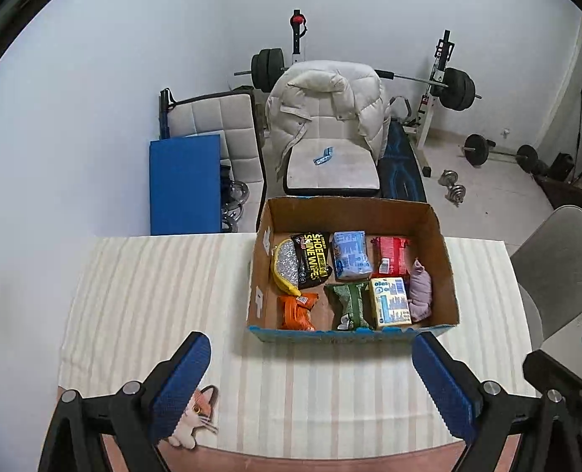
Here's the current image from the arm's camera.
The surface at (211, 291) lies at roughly 502 mm from the camera.
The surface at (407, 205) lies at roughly 462 mm from the camera.
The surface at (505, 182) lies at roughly 1653 mm from the camera.
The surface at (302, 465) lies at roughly 297 mm from the camera.
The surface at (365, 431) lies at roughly 324 mm from the camera.
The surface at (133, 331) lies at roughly 455 mm from the camera.
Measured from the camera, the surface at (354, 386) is 375 mm away.
